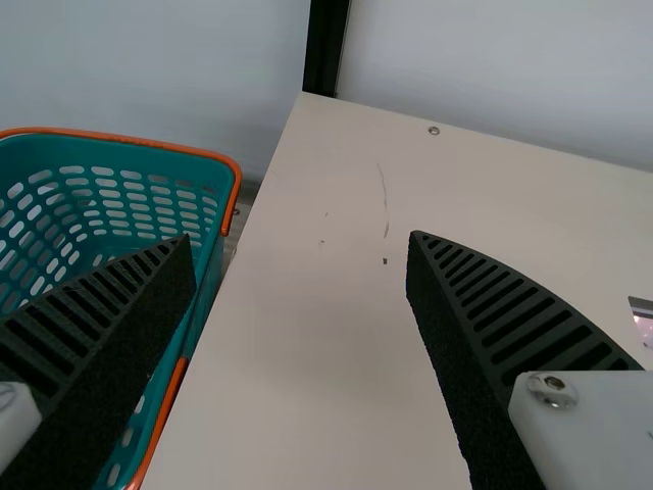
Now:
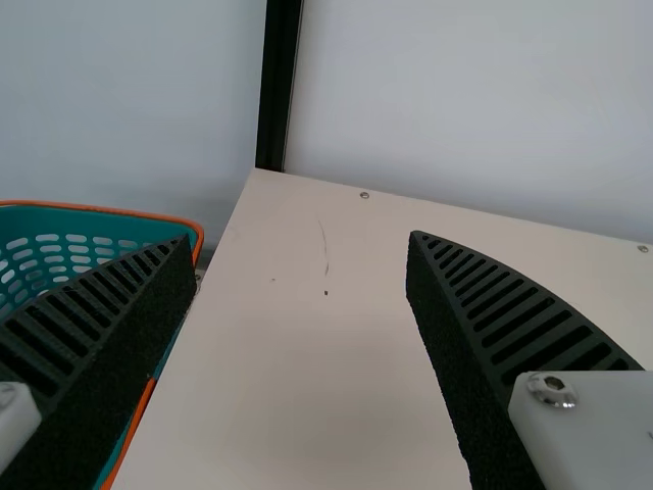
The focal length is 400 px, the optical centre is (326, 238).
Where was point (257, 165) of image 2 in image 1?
[305, 89]
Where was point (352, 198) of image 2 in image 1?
[419, 134]
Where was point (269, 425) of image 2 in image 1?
[314, 429]
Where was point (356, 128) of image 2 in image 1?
[431, 42]
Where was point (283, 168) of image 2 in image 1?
[336, 93]
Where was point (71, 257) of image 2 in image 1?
[100, 191]
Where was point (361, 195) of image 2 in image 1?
[430, 130]
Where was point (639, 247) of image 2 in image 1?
out of view
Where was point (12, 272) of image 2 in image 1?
[39, 207]
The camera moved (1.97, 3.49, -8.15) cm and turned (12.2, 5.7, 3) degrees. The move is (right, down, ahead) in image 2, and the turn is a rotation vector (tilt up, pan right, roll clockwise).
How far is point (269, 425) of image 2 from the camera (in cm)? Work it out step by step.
Same point in image 1: (314, 429)
Lens distortion: small
With the camera's turn undone = (314, 429) rotated by (-12.2, -5.7, -3) degrees = (283, 551)
Shift in y = 551 − 425 = 126 px
Pixels from centre = 551 − 238 = 313 px
Depth = (focal length × move down − pixels from centre × move ahead) / shift = (400 × 3.49 − 313 × (-8.15)) / 126 = (1396 − (-2550.95)) / 126 = 3946.95 / 126 = 31.3 cm
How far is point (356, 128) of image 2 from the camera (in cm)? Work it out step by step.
Same point in image 1: (431, 42)
Lens distortion: small
With the camera's turn undone = (431, 42) rotated by (-12.2, -5.7, -3) degrees = (376, 138)
Shift in x = 376 − 356 = 20 px
Pixels from centre = 376 − 326 = 50 px
Depth = (focal length × move right − pixels from centre × move ahead) / shift = (400 × 1.97 − 50 × (-8.15)) / 20 = (788 − (-407.5)) / 20 = 1195.5 / 20 = 59.8 cm
